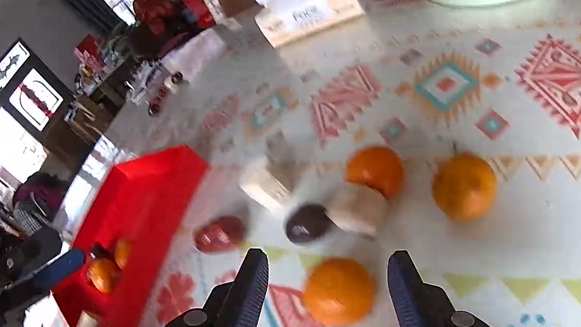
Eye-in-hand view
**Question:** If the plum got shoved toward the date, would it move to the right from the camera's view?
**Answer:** No.

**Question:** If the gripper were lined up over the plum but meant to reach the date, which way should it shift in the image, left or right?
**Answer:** Left.

